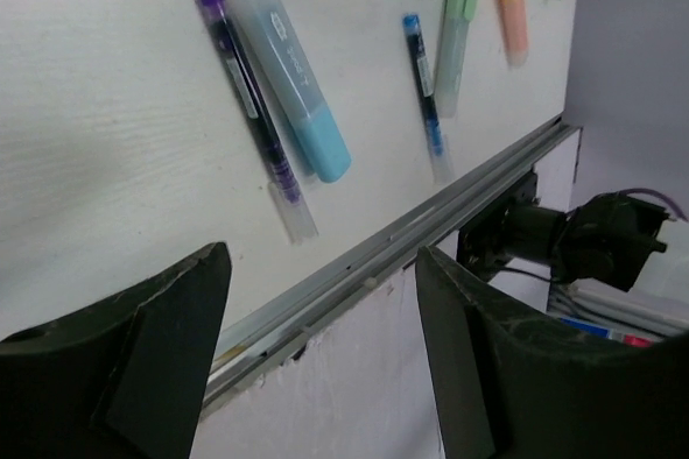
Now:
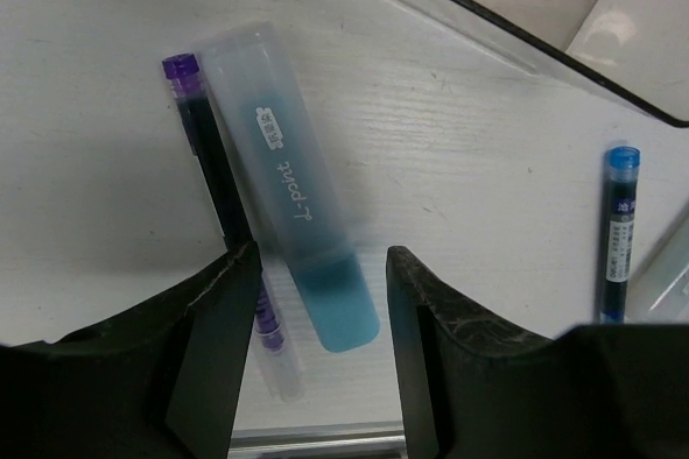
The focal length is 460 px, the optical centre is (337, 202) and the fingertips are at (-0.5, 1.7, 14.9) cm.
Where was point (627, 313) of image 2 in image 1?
[439, 115]
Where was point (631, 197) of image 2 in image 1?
[421, 41]
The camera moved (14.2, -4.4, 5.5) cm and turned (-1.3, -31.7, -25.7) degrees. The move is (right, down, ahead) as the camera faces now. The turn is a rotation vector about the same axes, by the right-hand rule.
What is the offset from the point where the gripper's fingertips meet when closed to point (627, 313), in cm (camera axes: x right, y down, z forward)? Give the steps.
Same point in image 1: (439, 115)
Lens distortion: small
Corrected for the turn = (439, 115) rotated by (1.3, 31.7, 25.7) degrees = (824, 215)
Shift in x = 824 − 627 = 197 px
Pixels from centre = 824 − 337 = 487 px
Depth = (focal length × move right − pixels from centre × move ahead) ÷ shift = (460 × 14.2 − 487 × 5.5) ÷ 197 = (6532 − 2678.5) ÷ 197 = 3853.5 ÷ 197 = 19.6 cm
Right of the camera ≈ 12.6 cm
Down from the camera ≈ 4.8 cm
Offset = (right, down, depth) − fingertips = (12.6, 4.8, 19.6) − (-0.5, 1.7, 14.9) = (13.1, 3.1, 4.7) cm
Between the fingers? no
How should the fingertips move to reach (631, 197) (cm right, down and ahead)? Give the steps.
Same point in image 1: (421, 41)
Lens distortion: small
Corrected for the turn = (421, 41) rotated by (1.3, 31.7, 25.7) degrees = (849, 110)
Shift in x = 849 − 631 = 218 px
Pixels from centre = 849 − 337 = 512 px
Depth = (focal length × move right − pixels from centre × move ahead) ÷ shift = (460 × 14.2 − 512 × 5.5) ÷ 218 = (6532 − 2816) ÷ 218 = 3716 ÷ 218 = 17.0 cm
Right of the camera = (x − centre x) × depth ÷ focal length = (631 − 337) × 17.0 ÷ 460 = 10.9 cm
Down from the camera = (y − centre y) × depth ÷ focal length = (197 − 202) × 17.0 ÷ 460 = -0.2 cm
Offset = (right, down, depth) − fingertips = (10.9, -0.2, 17.0) − (-0.5, 1.7, 14.9) = (11.4, -1.9, 2.1) cm
Between the fingers? no
